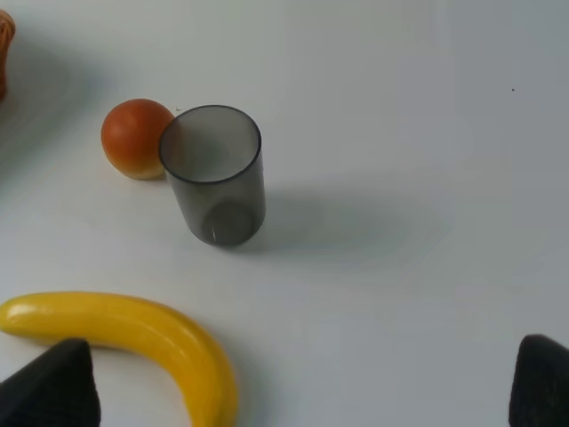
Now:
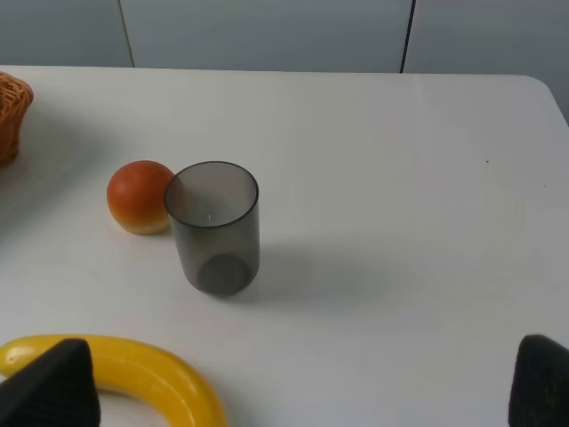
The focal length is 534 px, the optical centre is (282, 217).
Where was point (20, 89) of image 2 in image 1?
[1, 20]
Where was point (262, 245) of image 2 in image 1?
[268, 191]
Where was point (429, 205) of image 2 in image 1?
[447, 144]
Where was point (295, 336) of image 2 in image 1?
[303, 288]
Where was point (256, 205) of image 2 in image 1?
[259, 157]
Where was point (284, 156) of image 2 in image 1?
[291, 89]
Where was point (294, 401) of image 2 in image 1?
[302, 356]
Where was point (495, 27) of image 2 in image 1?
out of view
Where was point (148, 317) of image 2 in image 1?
[150, 269]
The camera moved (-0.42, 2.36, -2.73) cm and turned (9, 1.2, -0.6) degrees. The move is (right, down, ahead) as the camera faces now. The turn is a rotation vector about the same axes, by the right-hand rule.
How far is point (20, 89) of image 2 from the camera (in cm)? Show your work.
Same point in image 1: (1, 20)
Lens distortion: small
Corrected for the turn = (1, 20) rotated by (-9, -1.2, 0.6) degrees = (1, 106)
Parallax in x = 1 - 20 = -19 px
Pixels from centre = 1 - 282 = -281 px
Depth = (focal length × move right - pixels from centre × move ahead) / parallax = (534 × (-0.42) - (-281) × (-2.73)) / (-19) = (-224.28 - 767.13) / (-19) = -991.41 / (-19) = 52.2 cm
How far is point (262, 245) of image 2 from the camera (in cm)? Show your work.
Same point in image 1: (268, 191)
Lens distortion: small
Corrected for the turn = (268, 191) rotated by (-9, -1.2, 0.6) degrees = (257, 275)
Parallax in y = 275 - 245 = 30 px
Pixels from centre = 275 - 217 = 58 px
Depth = (focal length × move down - pixels from centre × move ahead) / parallax = (534 × 2.36 - 58 × (-2.73)) / 30 = (1260.24 - (-158.34)) / 30 = 1418.58 / 30 = 47.3 cm
